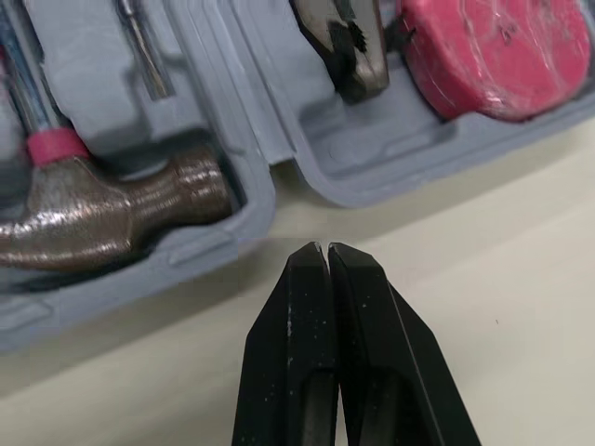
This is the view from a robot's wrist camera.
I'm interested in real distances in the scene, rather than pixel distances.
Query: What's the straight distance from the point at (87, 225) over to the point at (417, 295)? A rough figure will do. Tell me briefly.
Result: ~10 cm
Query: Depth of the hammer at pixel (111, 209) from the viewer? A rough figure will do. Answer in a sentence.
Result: It's roughly 9 cm from the lens.
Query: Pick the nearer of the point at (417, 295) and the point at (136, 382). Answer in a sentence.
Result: That's the point at (136, 382).
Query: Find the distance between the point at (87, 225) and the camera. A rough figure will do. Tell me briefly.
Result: 8 cm.
